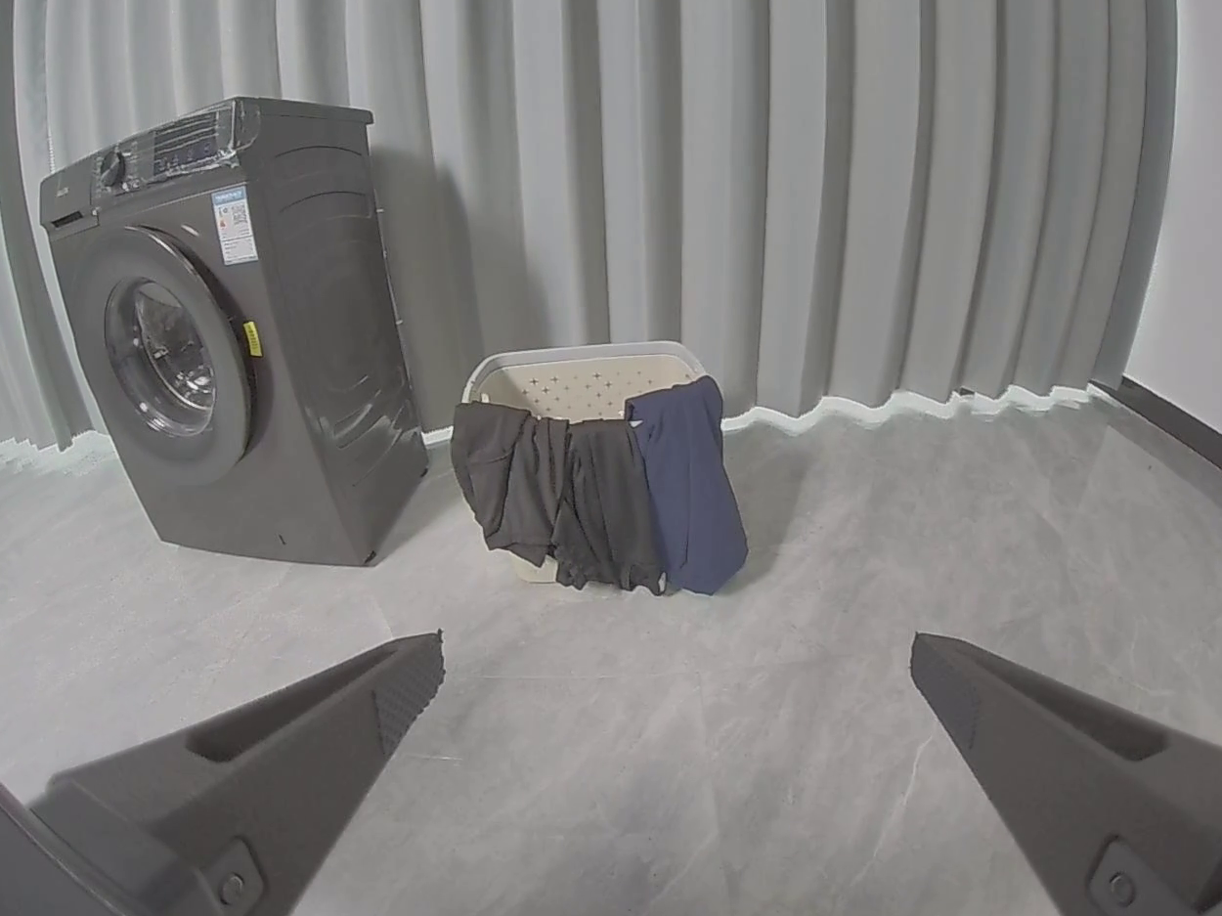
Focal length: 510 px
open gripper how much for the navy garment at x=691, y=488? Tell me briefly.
Roughly 11.9cm.
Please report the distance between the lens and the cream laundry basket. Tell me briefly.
Close to 97.4cm.
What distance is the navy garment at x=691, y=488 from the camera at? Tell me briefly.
Somewhere near 74.7cm.
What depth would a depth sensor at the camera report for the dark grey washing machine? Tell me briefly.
65.1cm or so.
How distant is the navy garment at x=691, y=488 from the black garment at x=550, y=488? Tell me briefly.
~20.6cm
